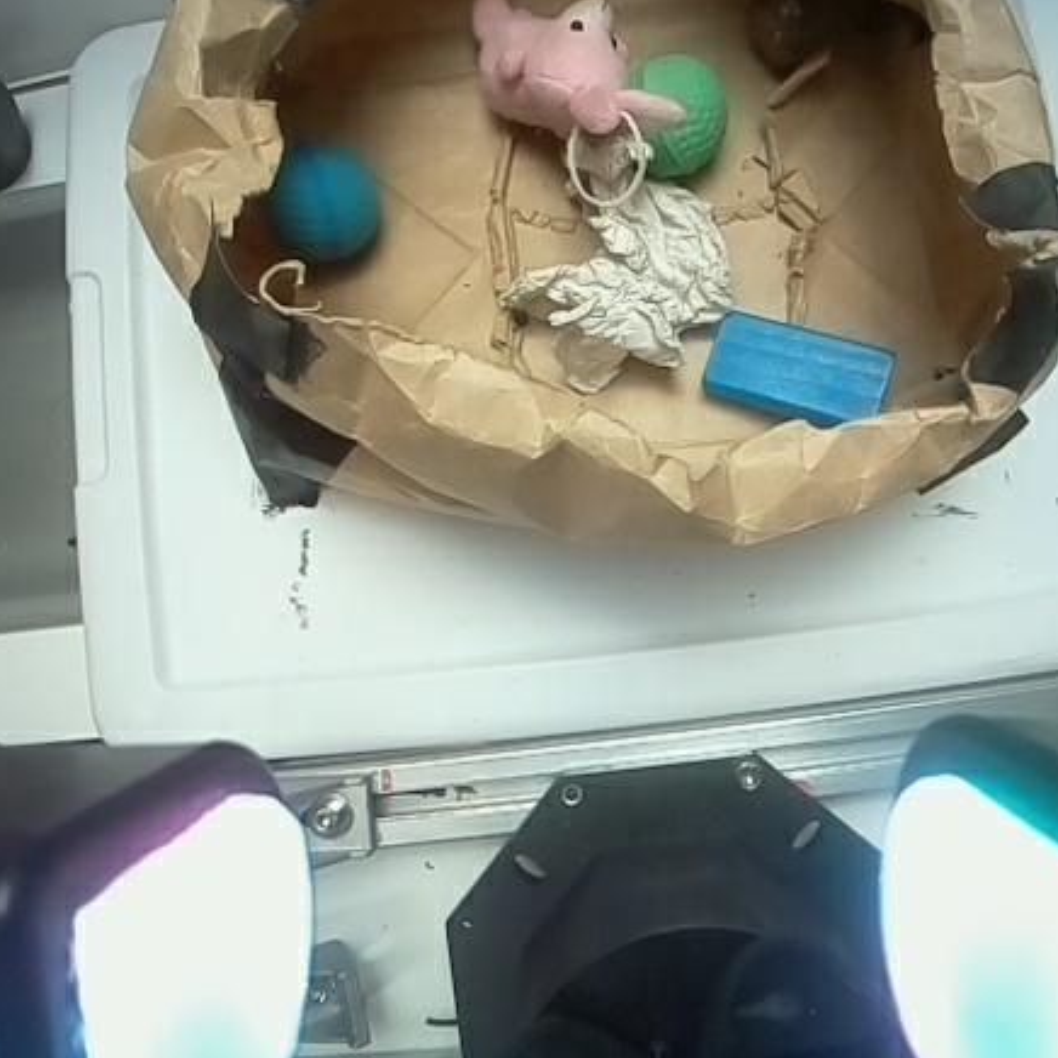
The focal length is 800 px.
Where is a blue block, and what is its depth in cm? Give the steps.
Location: (801, 367)
Opposite edges: (712, 352), (885, 397)
Apparent span = sqrt((885 - 712)^2 + (397 - 352)^2) = 179 px
Real span ≈ 6.2 cm
Depth = focal length * real span / apparent span = 800 * 6.2 / 179 = 27.7 cm
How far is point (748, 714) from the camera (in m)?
0.289
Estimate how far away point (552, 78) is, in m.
0.259
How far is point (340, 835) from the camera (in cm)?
28.1
